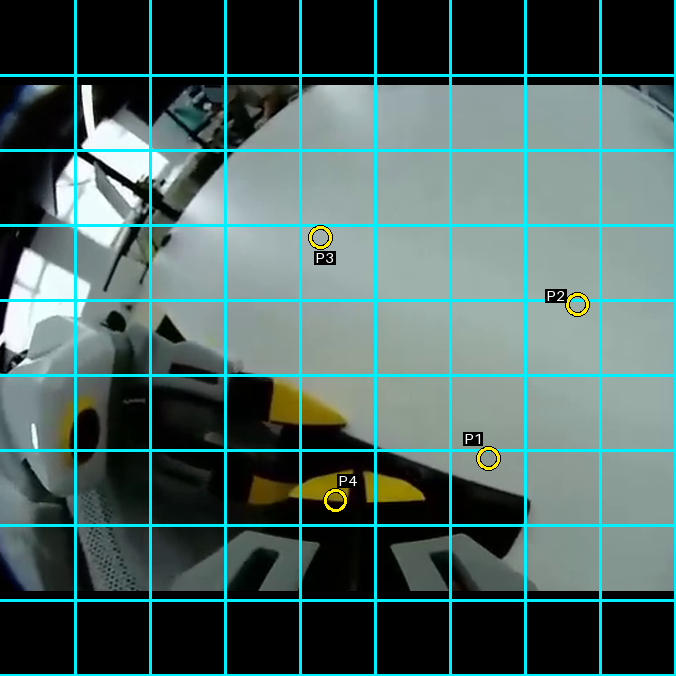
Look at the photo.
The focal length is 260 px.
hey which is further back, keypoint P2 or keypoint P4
Keypoint P2.
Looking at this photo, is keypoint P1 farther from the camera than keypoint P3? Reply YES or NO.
NO.
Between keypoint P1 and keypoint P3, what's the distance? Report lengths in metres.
Around 0.224 metres.
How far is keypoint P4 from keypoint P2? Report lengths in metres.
Around 0.169 metres.
